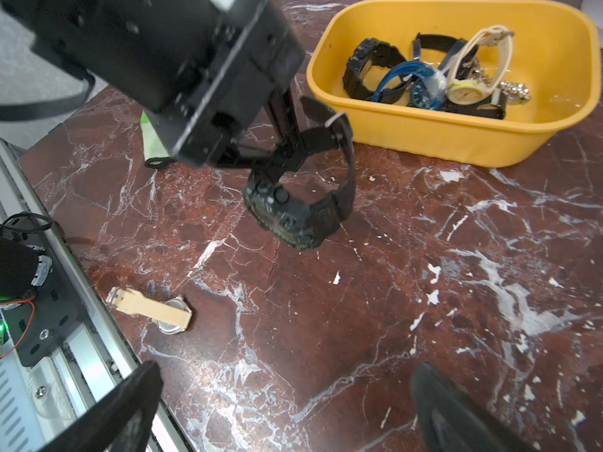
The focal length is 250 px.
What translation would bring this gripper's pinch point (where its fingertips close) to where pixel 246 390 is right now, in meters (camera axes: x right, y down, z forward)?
(-0.042, 0.081, 0.122)

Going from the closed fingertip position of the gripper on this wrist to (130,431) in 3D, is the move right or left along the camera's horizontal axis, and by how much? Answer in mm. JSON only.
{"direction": "left", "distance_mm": 48}

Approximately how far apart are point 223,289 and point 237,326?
0.124 feet

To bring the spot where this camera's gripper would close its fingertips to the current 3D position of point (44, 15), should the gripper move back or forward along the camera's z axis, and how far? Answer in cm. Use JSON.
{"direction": "back", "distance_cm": 1.8}

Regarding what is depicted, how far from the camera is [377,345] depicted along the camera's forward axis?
0.723ft

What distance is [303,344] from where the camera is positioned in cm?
22.7

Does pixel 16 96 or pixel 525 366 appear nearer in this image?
pixel 525 366

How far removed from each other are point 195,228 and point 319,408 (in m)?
0.211

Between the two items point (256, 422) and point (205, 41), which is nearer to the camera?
point (205, 41)

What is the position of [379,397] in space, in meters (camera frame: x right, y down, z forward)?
(0.061, 0.126, 0.205)

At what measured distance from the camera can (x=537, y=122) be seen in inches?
10.86

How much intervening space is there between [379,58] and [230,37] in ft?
0.958

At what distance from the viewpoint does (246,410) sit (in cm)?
21.0

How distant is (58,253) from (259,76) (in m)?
0.365

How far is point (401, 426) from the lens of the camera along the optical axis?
196mm

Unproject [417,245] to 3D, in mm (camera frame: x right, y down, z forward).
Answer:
(110, 17, 252)

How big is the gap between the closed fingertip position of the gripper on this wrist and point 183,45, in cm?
12.6

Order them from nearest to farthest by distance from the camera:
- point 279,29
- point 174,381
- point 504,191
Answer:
point 279,29 → point 174,381 → point 504,191

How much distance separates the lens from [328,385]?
0.212 m

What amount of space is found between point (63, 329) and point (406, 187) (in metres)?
0.388

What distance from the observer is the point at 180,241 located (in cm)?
28.7

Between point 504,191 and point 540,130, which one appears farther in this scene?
point 504,191

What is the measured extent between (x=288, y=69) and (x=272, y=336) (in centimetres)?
20.1

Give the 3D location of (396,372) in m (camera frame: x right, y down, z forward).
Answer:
(0.076, 0.111, 0.211)

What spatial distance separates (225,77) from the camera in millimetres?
92

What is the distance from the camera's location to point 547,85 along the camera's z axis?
283 millimetres

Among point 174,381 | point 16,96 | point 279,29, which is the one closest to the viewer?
point 279,29
